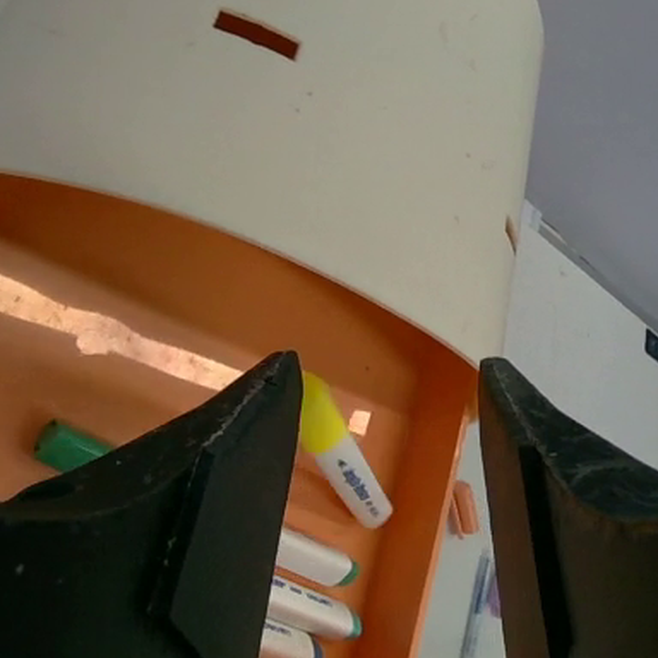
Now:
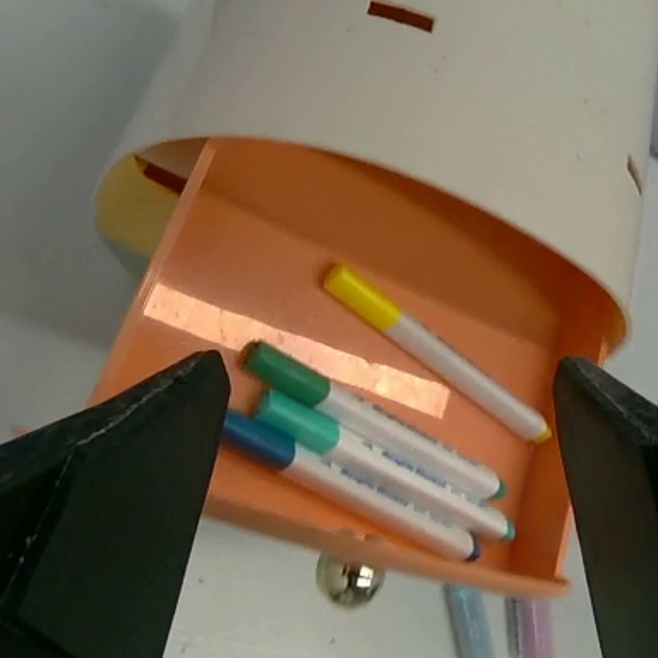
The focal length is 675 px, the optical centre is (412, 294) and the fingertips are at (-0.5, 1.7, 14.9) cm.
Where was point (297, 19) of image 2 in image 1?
[118, 21]
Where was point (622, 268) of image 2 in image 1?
[494, 343]
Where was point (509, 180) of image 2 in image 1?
[379, 251]
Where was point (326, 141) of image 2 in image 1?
[147, 191]
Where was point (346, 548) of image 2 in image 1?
out of view
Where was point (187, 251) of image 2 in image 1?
out of view
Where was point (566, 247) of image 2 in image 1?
[438, 327]
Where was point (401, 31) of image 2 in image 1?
[257, 54]
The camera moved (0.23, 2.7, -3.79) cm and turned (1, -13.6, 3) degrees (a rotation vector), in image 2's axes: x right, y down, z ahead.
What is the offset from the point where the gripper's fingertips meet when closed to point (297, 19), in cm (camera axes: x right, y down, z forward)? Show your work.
Same point in image 1: (118, 21)
Lens distortion: small
With the camera's turn undone = (118, 21) rotated by (-1, 13.6, -3) degrees = (283, 64)
Parallax in y = 64 - 19 = 45 px
Pixels from centre = 64 - 294 = -230 px
Depth = (focal length * move down - pixels from centre * move ahead) / parallax = (675 * 2.7 - (-230) * (-3.79)) / 45 = (1822.5 - 871.7) / 45 = 950.8 / 45 = 21.1 cm
Right of the camera = (x - centre x) * depth / focal length = (297 - 412) * 21.1 / 675 = -3.6 cm
Down from the camera = (y - centre y) * depth / focal length = (19 - 294) * 21.1 / 675 = -8.6 cm
From the fingertips = (right, down, depth) - fingertips = (-3.6, -8.6, 21.1) - (-0.5, 1.7, 14.9) = (-3.1, -10.3, 6.2) cm
Between the fingers? no
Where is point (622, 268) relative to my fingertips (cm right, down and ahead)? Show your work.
Same point in image 1: (494, 343)
Lens distortion: small
With the camera's turn undone = (494, 343) rotated by (-1, 13.6, -3) degrees = (668, 349)
Parallax in y = 349 - 268 = 81 px
Pixels from centre = 349 - 294 = 55 px
Depth = (focal length * move down - pixels from centre * move ahead) / parallax = (675 * 2.7 - 55 * (-3.79)) / 81 = (1822.5 - (-208.45)) / 81 = 2030.95 / 81 = 25.1 cm
Right of the camera = (x - centre x) * depth / focal length = (622 - 412) * 25.1 / 675 = 7.8 cm
Down from the camera = (y - centre y) * depth / focal length = (268 - 294) * 25.1 / 675 = -1.0 cm
From the fingertips = (right, down, depth) - fingertips = (7.8, -1.0, 25.1) - (-0.5, 1.7, 14.9) = (8.3, -2.7, 10.2) cm
Between the fingers? no
